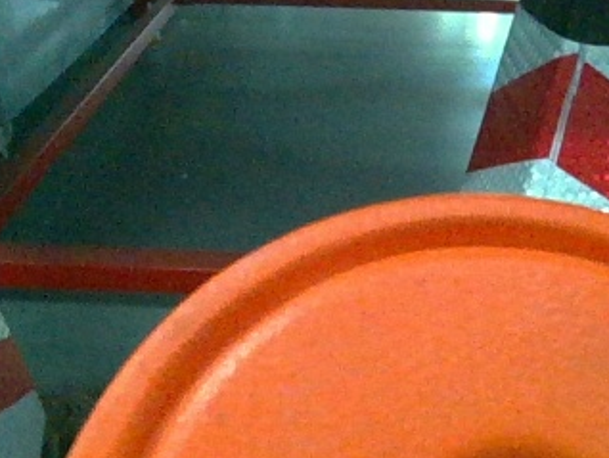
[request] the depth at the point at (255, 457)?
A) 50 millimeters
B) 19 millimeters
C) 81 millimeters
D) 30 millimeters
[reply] C
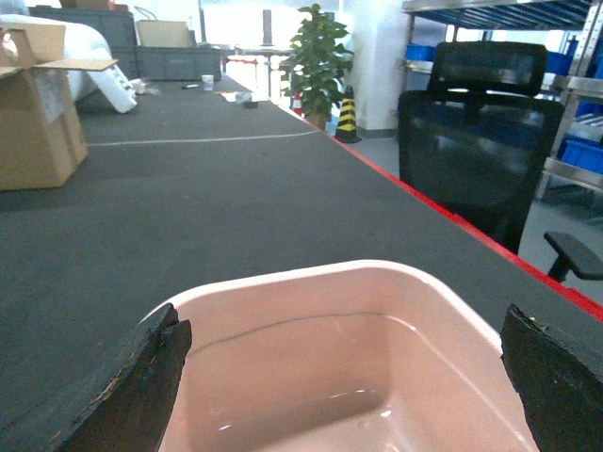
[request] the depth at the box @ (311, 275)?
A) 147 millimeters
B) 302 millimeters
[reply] B
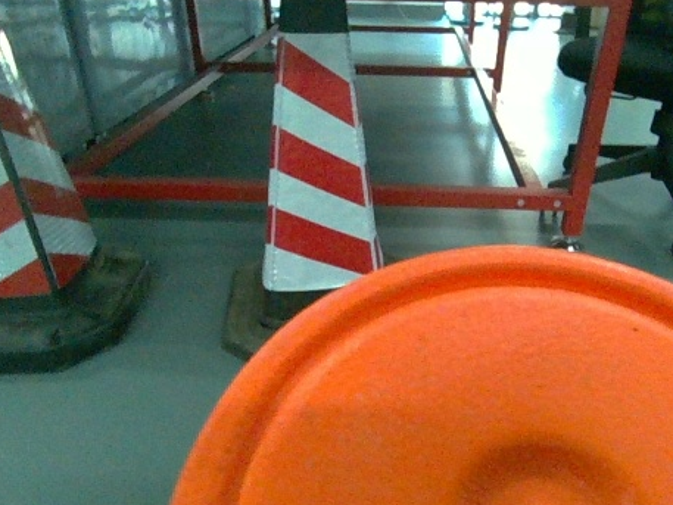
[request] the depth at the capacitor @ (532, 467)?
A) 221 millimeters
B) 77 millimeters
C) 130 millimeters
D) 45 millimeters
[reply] B
